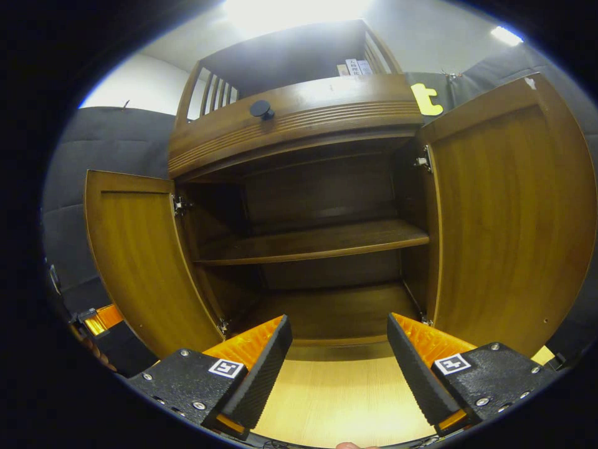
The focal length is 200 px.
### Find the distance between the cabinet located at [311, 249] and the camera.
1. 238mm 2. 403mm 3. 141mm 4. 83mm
2. 403mm

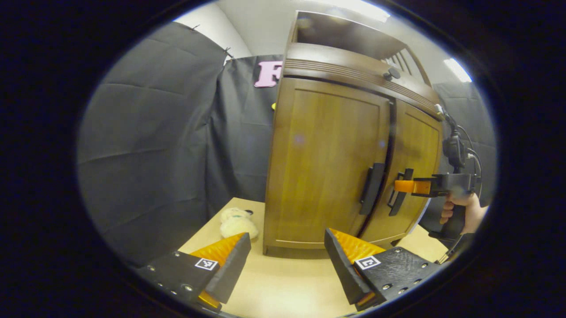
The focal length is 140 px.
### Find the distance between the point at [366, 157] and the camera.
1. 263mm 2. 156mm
1. 263mm

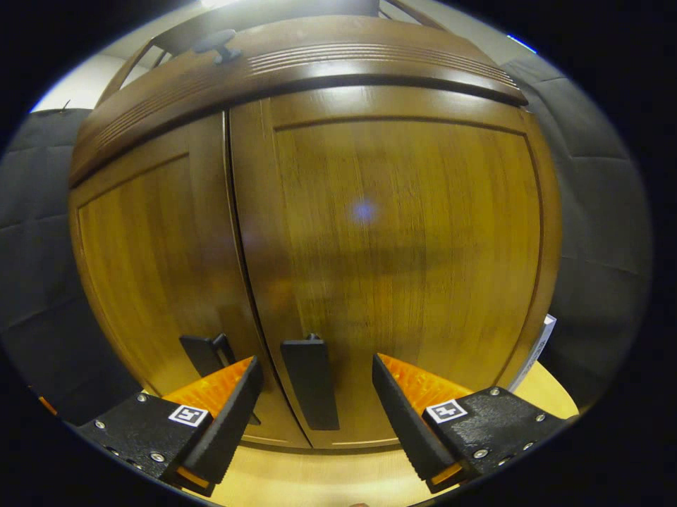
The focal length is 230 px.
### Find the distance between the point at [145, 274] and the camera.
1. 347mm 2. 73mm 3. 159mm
3. 159mm

